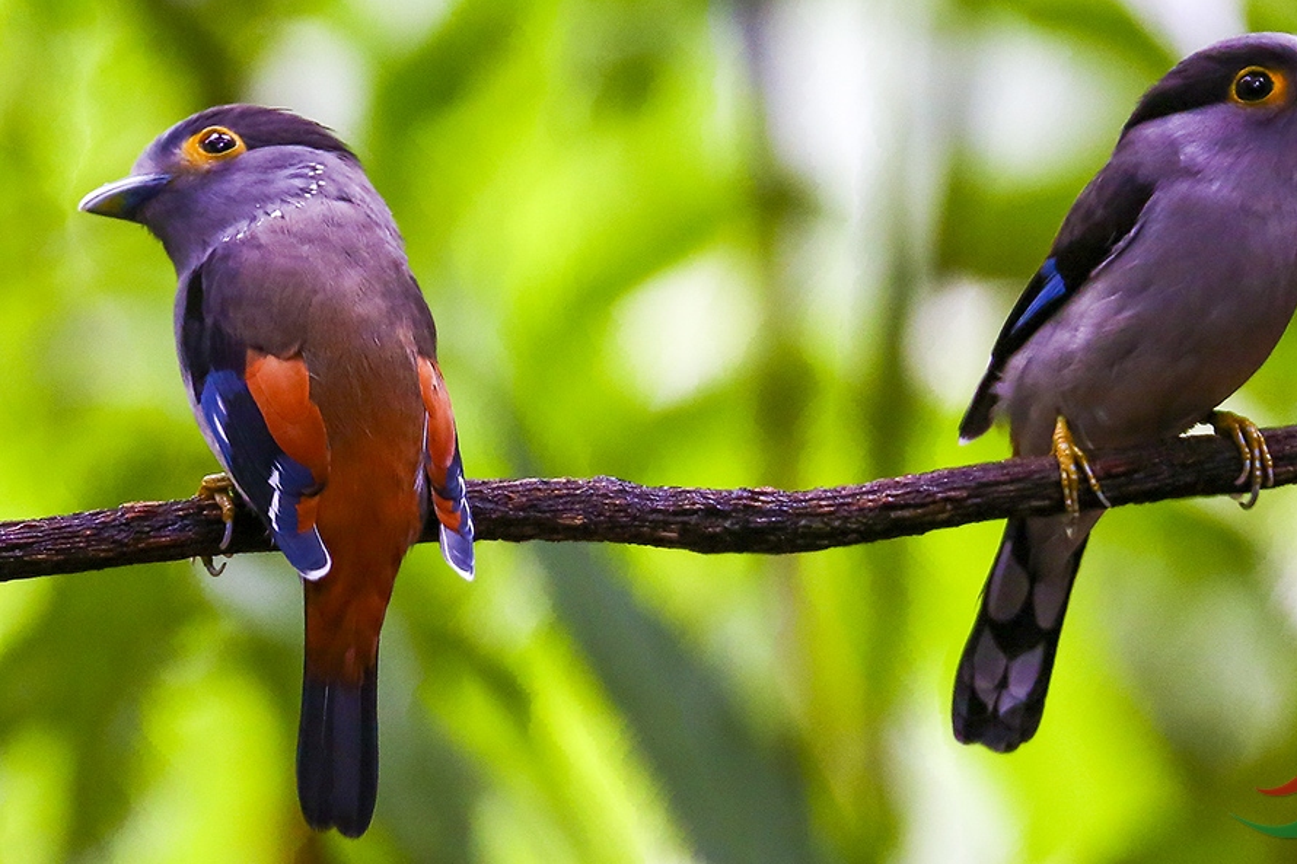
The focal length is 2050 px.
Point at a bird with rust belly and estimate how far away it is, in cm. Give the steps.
Pixel: (308, 397)
Endpoints: (244, 105), (366, 828)
Span in the image = √((366 - 244)² + (828 - 105)²) = 733 px
Real span ≈ 15.3 cm
Distance = focal length · real span / span in the image = 2050 · 15.3 / 733 = 42.8 cm
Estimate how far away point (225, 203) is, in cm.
45.7
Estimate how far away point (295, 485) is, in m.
0.413
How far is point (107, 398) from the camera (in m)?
0.563
